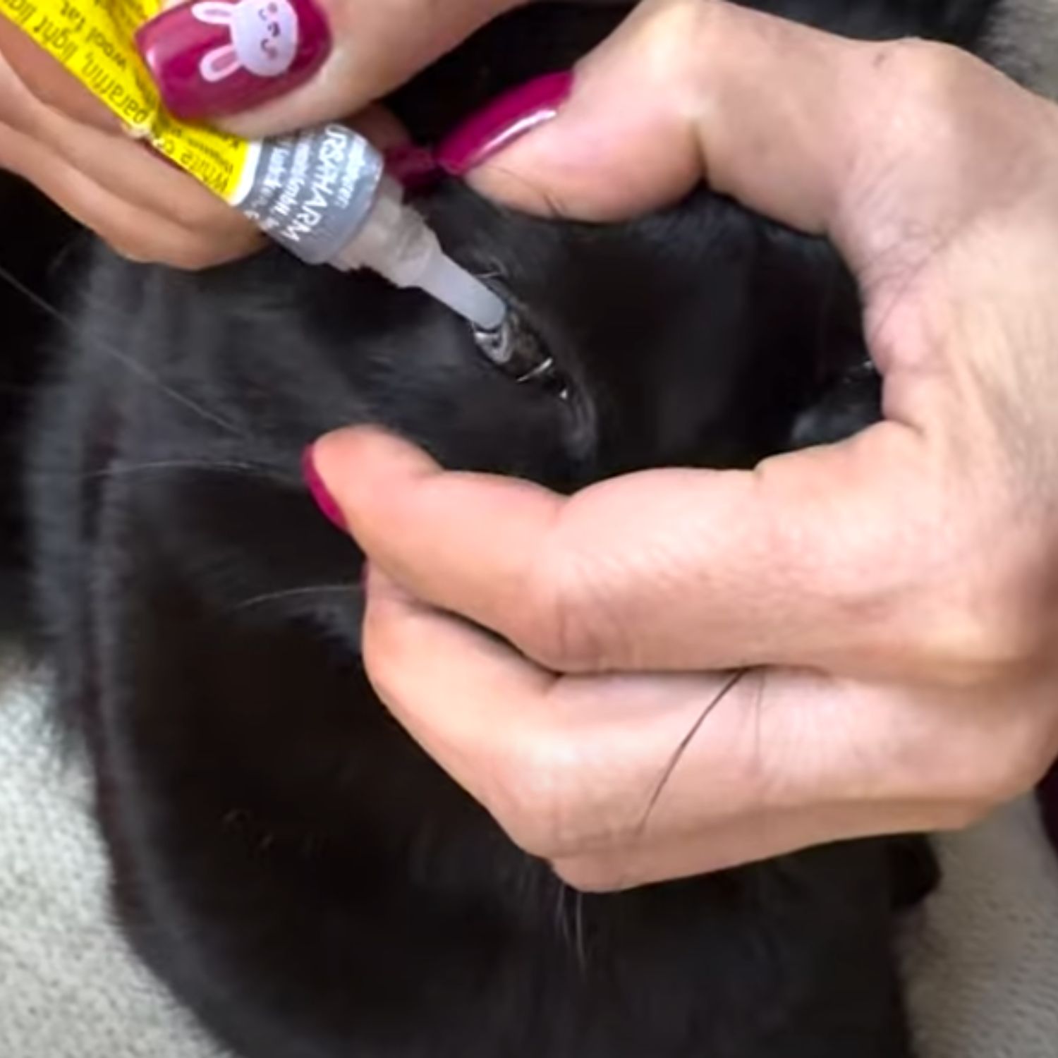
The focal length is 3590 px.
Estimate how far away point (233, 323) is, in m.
0.414
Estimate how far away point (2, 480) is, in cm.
56.5
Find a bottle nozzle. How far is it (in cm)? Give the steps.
Pixel: (418, 259)
Opposite edges: (365, 219), (501, 323)
Size in the image = √((501 − 365)² + (323 − 219)²) = 171 px
Actual size ≈ 1.8 cm
Distance from the camera = focal length × actual size ÷ size in the image = 3590 × 1.8 ÷ 171 = 37.8 cm
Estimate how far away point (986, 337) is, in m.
0.366
